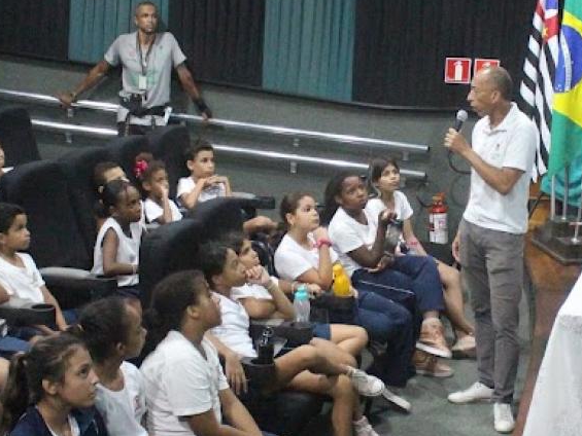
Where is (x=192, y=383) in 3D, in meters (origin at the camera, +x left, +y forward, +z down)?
(0.27, 3.50, 0.46)

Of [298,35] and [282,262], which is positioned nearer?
[282,262]

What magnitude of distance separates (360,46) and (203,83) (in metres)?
1.12

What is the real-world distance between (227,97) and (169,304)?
16.0 ft

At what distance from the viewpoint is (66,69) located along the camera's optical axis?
878cm

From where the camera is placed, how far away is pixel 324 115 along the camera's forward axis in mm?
8104

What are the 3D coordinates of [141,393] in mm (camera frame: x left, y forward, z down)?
(408, 3455, 482)

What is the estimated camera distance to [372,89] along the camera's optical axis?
7980 millimetres

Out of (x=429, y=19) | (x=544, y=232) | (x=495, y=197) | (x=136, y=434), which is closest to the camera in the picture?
(x=136, y=434)

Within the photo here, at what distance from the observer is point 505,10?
304 inches

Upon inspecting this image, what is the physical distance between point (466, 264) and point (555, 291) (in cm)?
79

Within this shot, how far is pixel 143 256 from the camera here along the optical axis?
4.30 meters

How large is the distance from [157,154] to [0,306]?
1896 millimetres

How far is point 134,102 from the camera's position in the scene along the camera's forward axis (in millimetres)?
8082

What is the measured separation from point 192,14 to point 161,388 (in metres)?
5.16

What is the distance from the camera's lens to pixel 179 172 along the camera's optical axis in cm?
631

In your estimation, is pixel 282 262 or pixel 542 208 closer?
pixel 282 262

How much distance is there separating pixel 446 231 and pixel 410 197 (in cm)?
37

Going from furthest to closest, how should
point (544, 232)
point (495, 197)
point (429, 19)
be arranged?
point (429, 19), point (544, 232), point (495, 197)

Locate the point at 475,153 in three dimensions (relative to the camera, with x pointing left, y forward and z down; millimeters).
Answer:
(-688, 4617, -241)

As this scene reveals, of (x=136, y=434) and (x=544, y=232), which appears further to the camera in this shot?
(x=544, y=232)

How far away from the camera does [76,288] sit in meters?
4.70

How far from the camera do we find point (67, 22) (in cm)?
870
